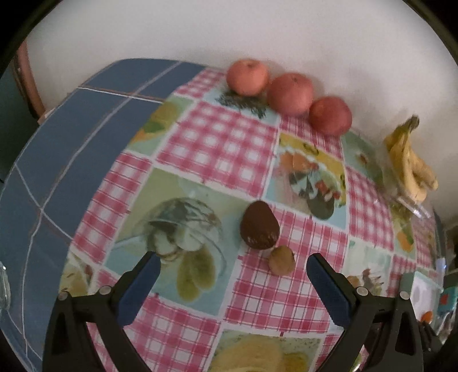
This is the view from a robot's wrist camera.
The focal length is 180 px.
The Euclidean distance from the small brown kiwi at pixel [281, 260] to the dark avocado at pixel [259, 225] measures 3.6 centimeters.
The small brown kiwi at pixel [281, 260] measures 2.4 centimeters across.
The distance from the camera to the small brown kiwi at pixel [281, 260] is 13.8 centimeters.
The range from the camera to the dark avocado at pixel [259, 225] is 14.2 centimeters.
